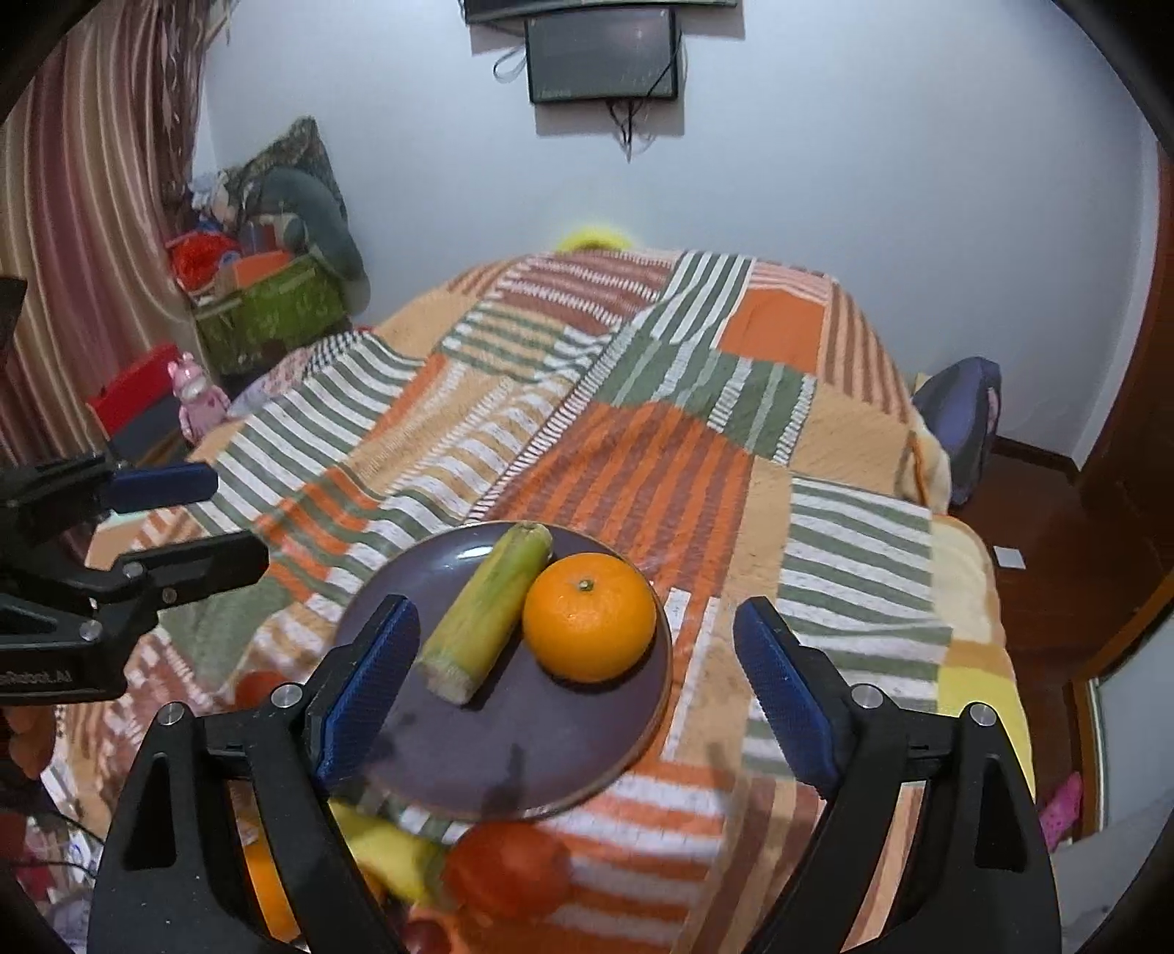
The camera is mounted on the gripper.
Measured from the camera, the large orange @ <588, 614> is 8.0 in away.
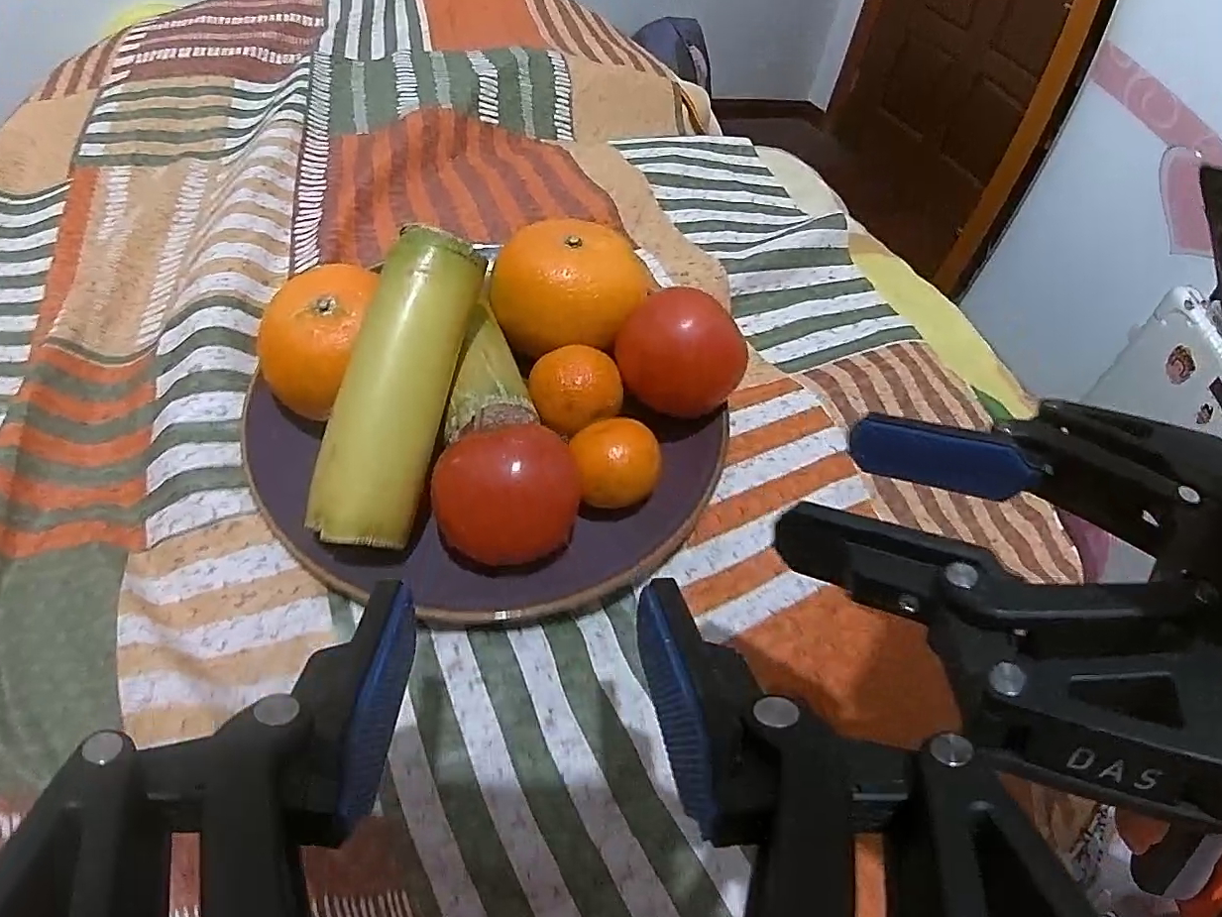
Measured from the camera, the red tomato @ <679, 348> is 8.2 in away.
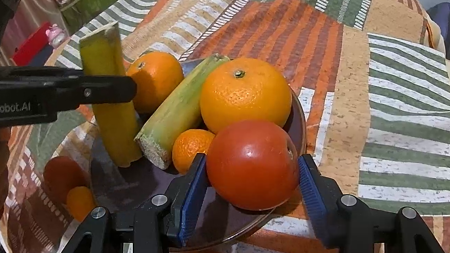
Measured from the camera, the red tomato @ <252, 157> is 3.6 in away.
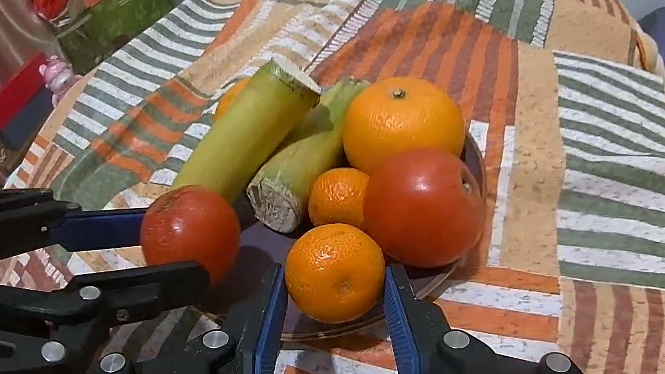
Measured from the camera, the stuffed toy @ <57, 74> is 27.2 in away.
